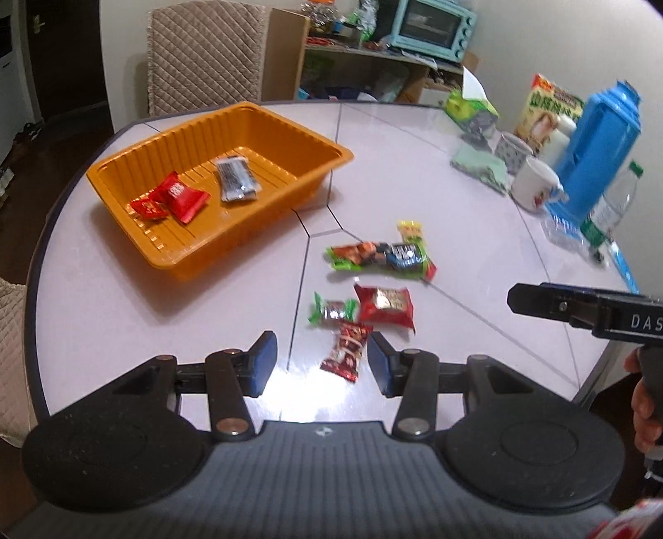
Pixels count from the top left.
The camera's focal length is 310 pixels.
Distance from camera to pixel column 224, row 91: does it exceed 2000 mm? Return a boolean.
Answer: false
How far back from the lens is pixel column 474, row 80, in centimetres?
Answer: 64.0 cm
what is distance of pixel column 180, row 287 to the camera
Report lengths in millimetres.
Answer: 287 mm
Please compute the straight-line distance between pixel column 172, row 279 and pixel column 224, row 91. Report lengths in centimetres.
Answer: 100.5 cm
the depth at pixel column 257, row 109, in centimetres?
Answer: 41.7 cm
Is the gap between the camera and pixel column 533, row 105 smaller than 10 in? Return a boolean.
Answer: false
